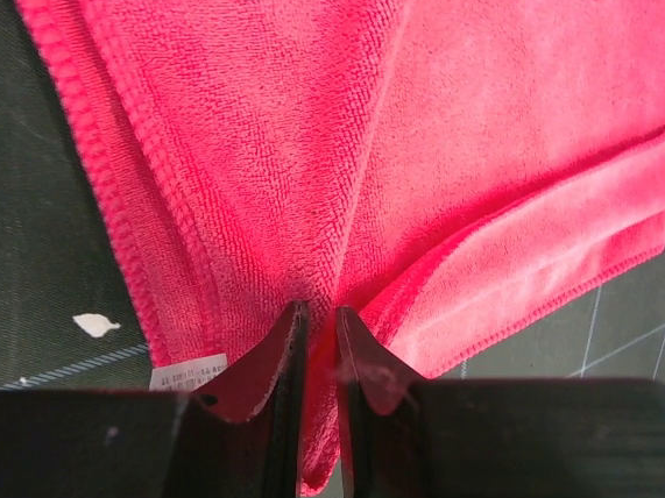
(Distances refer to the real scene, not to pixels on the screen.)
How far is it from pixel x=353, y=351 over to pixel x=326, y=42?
Looks like 8.9 centimetres.
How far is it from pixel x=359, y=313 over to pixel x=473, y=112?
Looks like 8.5 centimetres.
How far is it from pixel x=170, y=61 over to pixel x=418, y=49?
Looks like 7.9 centimetres.
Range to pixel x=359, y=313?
Close to 16.8 centimetres.
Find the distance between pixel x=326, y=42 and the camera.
I'd say 13.2 centimetres.
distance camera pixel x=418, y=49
Maybe 15.0 centimetres.
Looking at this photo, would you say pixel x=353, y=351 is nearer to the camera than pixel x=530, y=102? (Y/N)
Y
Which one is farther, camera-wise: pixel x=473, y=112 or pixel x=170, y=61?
That would be pixel x=473, y=112.
